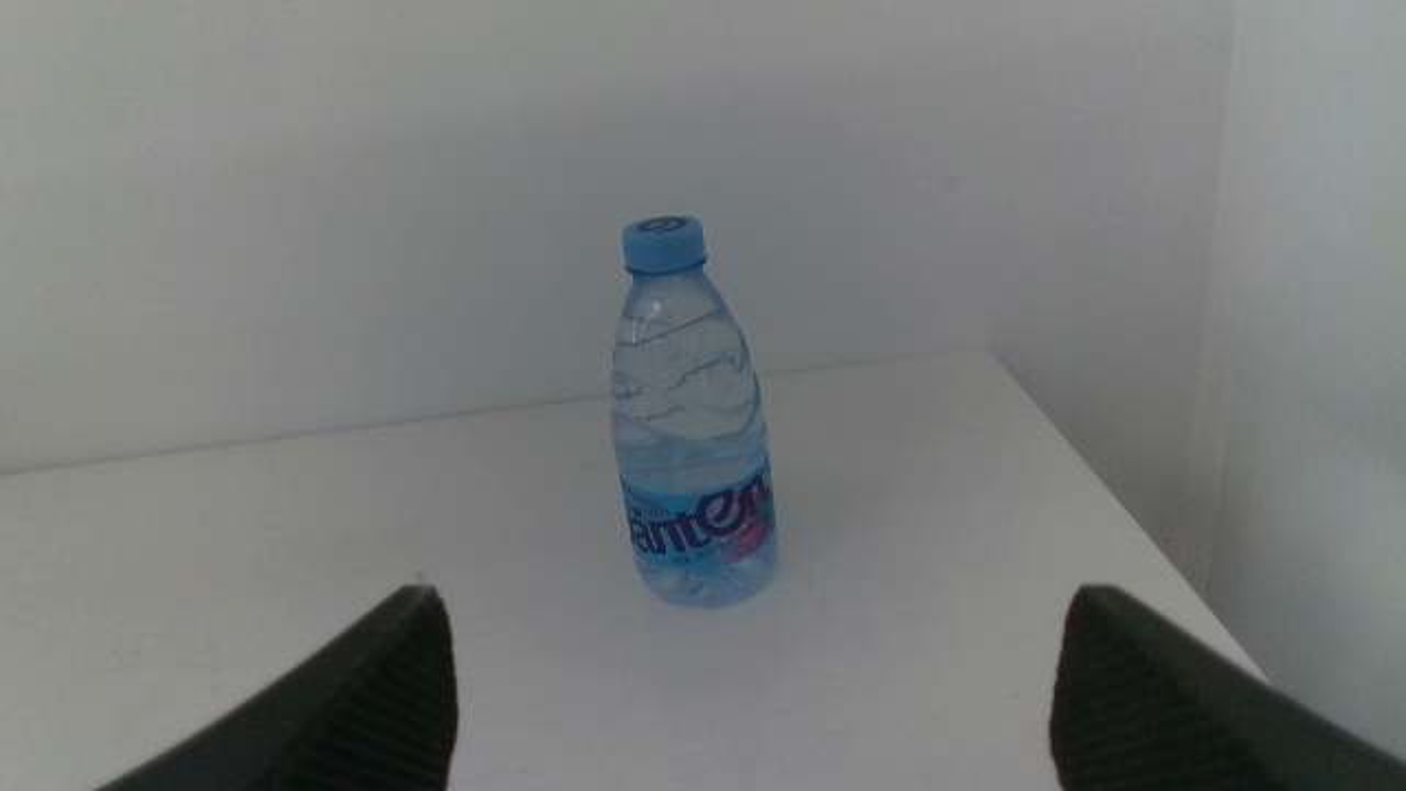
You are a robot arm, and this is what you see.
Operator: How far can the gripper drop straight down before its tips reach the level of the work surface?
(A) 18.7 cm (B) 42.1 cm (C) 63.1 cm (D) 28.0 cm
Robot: A
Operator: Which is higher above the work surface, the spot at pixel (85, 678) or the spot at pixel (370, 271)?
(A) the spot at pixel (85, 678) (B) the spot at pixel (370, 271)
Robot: B
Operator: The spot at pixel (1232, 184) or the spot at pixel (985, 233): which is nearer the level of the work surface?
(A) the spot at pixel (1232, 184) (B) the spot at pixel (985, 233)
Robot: B
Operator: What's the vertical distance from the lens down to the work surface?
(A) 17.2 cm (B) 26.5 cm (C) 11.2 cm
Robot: B
